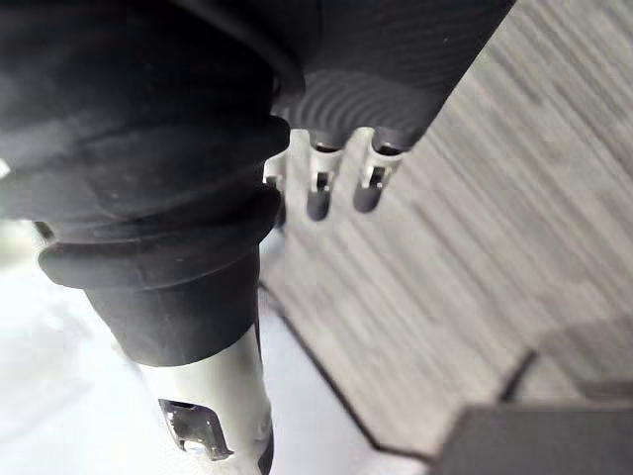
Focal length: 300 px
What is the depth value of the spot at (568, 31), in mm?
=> Maybe 376 mm.
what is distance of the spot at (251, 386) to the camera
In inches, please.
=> Roughly 3.0 in.
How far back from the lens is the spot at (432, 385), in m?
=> Estimated at 1.002 m.
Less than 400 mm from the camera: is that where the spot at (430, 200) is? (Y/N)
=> N
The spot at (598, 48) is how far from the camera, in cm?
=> 36.6 cm or so.
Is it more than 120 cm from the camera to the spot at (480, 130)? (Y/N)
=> N
